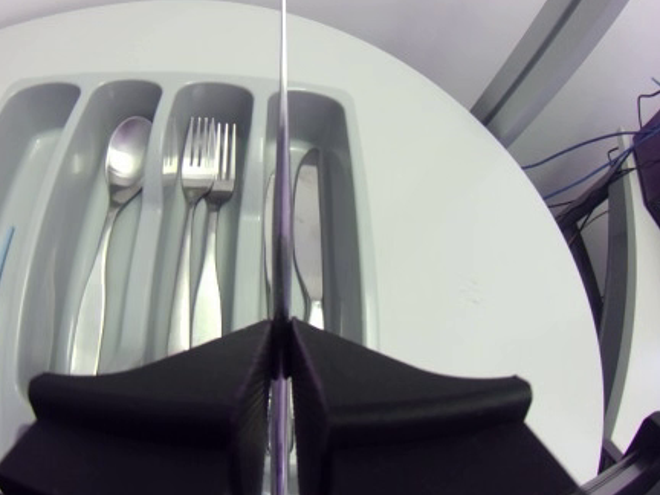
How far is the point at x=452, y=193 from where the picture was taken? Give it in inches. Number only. 12.2
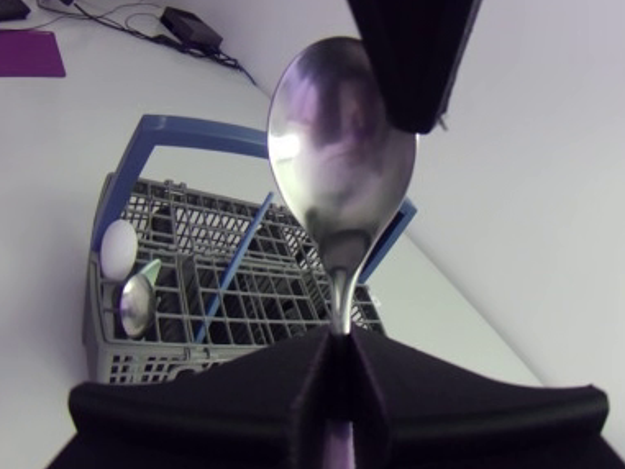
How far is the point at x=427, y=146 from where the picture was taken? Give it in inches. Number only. 29.1
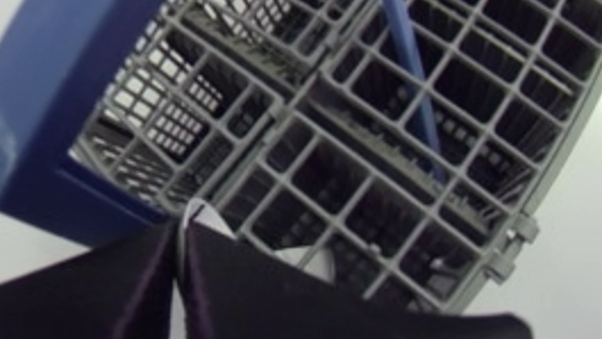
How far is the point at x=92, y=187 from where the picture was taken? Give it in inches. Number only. 3.1
